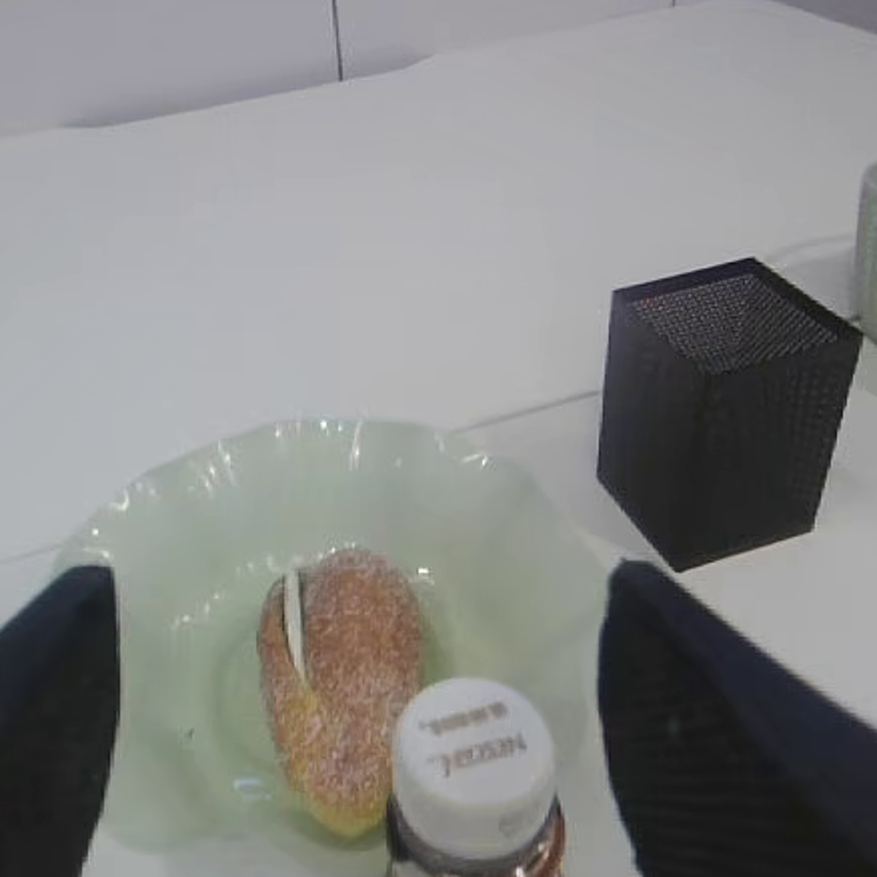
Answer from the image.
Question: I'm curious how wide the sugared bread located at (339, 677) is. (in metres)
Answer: 0.05 metres

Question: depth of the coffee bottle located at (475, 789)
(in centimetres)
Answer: 18 centimetres

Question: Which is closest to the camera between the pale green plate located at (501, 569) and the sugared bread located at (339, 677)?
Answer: the sugared bread

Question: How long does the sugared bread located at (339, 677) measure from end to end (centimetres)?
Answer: 10 centimetres

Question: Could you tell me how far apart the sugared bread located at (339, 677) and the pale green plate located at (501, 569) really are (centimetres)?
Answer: 10 centimetres

